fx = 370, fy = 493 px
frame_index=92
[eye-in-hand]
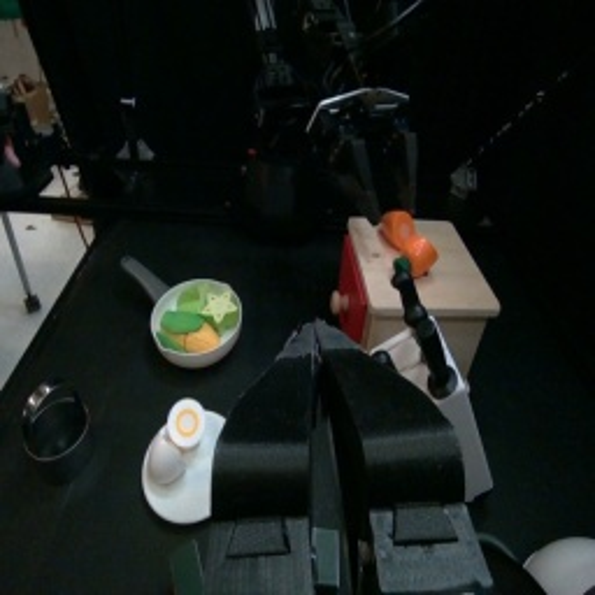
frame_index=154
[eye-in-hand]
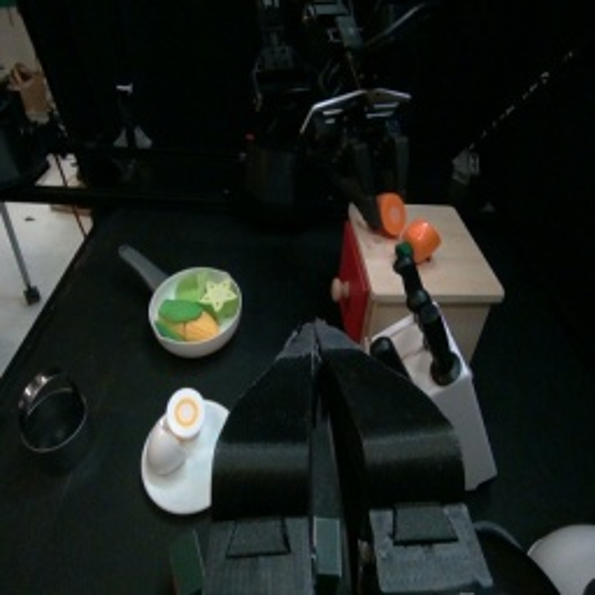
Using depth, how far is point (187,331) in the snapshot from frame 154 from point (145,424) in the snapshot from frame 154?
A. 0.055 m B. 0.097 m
B. 0.097 m
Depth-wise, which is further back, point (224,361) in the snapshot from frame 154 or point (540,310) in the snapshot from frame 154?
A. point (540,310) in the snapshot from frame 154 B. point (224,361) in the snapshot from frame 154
A. point (540,310) in the snapshot from frame 154
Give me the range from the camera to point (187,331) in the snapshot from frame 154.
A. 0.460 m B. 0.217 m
A. 0.460 m
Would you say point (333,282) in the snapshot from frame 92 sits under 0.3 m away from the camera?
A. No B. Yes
A. No
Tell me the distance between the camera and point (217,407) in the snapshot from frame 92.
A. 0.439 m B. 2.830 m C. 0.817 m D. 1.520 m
A. 0.439 m
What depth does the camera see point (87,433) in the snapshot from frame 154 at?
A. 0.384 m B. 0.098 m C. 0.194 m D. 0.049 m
A. 0.384 m
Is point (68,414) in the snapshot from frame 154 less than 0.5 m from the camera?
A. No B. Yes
B. Yes
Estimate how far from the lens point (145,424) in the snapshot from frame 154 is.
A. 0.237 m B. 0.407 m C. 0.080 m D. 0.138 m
B. 0.407 m
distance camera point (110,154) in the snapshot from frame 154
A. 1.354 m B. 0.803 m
B. 0.803 m
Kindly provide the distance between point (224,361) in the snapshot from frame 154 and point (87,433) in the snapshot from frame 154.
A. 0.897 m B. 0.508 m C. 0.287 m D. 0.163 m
D. 0.163 m
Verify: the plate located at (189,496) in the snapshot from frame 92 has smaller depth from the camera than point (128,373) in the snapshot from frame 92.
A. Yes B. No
A. Yes
